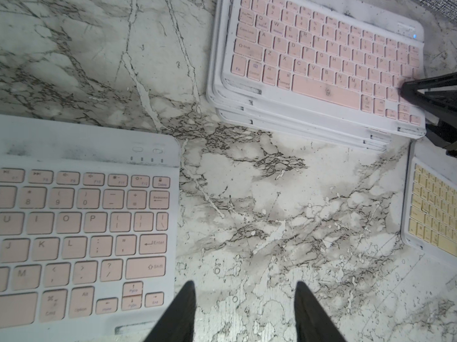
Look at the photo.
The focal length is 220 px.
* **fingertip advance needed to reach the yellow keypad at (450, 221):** 0.198 m
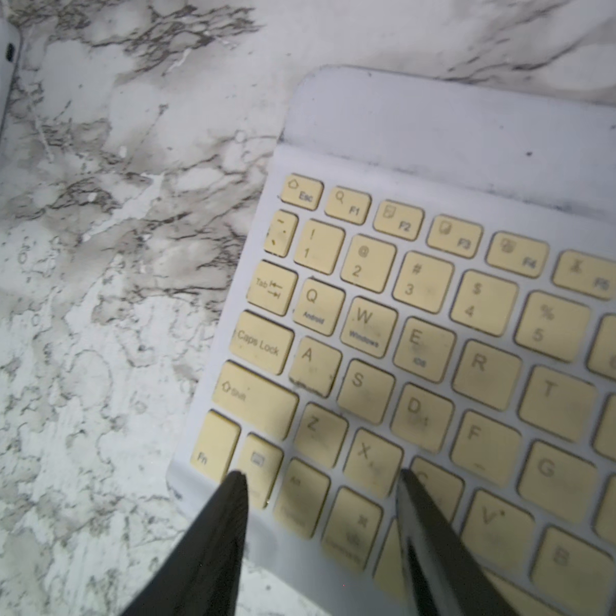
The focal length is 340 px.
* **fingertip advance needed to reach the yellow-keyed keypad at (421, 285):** 0.022 m
